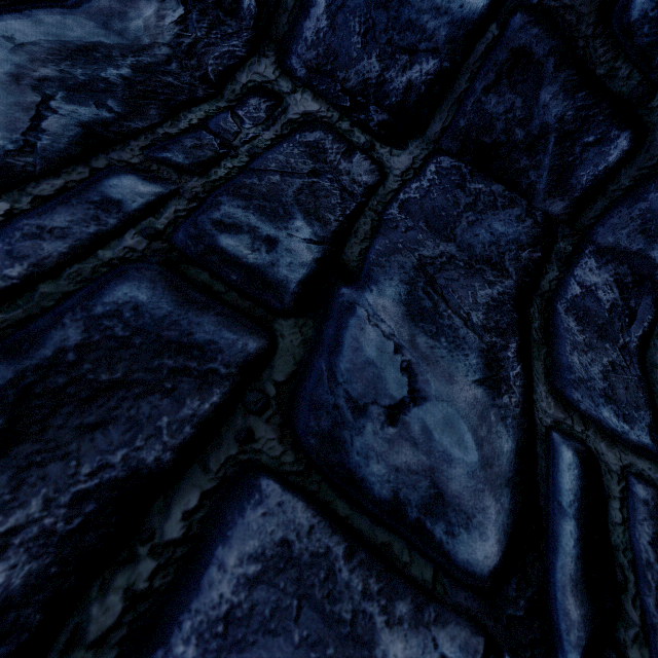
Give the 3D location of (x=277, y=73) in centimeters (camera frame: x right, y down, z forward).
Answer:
(-18, -90, 115)

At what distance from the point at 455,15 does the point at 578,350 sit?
1.11m

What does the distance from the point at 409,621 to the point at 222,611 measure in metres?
0.29

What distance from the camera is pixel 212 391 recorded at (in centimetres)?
61

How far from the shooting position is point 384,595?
0.53 meters

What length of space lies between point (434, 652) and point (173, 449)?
1.71 ft

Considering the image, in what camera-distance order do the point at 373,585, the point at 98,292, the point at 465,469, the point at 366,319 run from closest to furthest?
the point at 373,585 < the point at 98,292 < the point at 465,469 < the point at 366,319

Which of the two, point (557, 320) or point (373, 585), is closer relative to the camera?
point (373, 585)

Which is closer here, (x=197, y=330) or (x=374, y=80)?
(x=197, y=330)

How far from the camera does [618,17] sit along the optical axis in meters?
0.89

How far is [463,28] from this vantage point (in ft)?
3.38

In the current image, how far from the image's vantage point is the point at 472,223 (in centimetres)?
114

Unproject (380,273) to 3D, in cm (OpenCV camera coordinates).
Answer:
(14, -15, 92)

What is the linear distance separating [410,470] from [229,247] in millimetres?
639

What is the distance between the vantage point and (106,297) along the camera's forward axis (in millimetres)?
632

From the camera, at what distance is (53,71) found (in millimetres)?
905

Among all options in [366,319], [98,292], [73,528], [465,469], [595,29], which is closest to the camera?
[73,528]

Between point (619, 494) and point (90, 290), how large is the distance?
49.6 inches

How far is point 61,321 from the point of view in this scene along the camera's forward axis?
584mm

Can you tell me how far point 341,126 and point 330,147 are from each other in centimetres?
10

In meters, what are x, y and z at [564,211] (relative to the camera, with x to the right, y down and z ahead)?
(0.84, -0.42, 1.17)

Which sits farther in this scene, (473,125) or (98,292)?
(473,125)

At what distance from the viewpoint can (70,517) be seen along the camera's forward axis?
0.46 m
